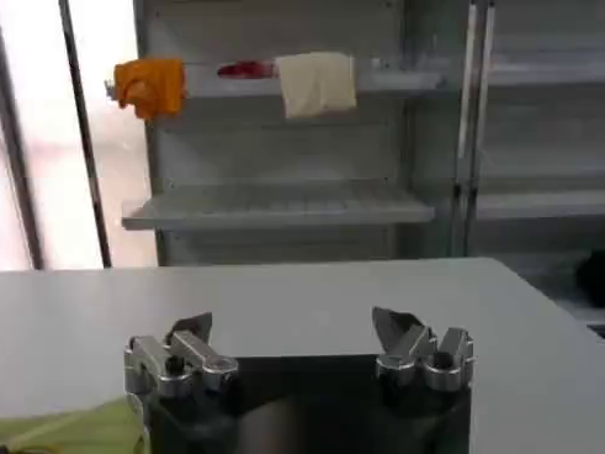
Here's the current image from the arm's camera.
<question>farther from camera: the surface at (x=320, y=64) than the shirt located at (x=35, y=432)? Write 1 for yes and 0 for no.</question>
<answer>1</answer>
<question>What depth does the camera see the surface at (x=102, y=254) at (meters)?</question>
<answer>Roughly 1.089 meters.</answer>
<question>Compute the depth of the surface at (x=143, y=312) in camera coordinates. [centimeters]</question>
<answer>Looks like 50.0 centimeters.</answer>
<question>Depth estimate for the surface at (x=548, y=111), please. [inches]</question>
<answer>Depth: 56.8 inches.</answer>
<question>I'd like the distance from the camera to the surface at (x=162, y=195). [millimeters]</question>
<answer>Looks like 1404 millimeters.</answer>
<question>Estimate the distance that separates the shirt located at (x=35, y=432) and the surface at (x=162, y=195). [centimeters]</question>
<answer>It comes to 116.3 centimeters.</answer>
